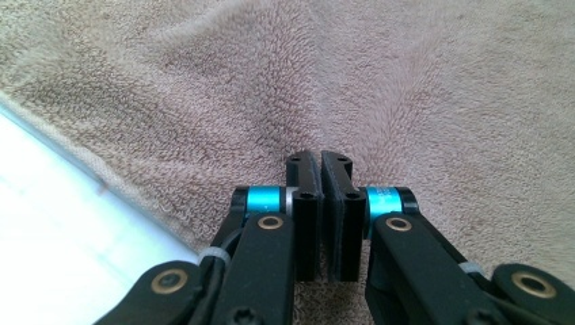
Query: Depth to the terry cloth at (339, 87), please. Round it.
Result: 15 centimeters
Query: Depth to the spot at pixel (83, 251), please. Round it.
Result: 11 centimeters
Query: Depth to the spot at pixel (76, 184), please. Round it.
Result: 12 centimeters
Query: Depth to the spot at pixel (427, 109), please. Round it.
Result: 16 centimeters
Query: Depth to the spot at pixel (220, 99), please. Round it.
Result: 13 centimeters
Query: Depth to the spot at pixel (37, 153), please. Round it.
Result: 13 centimeters
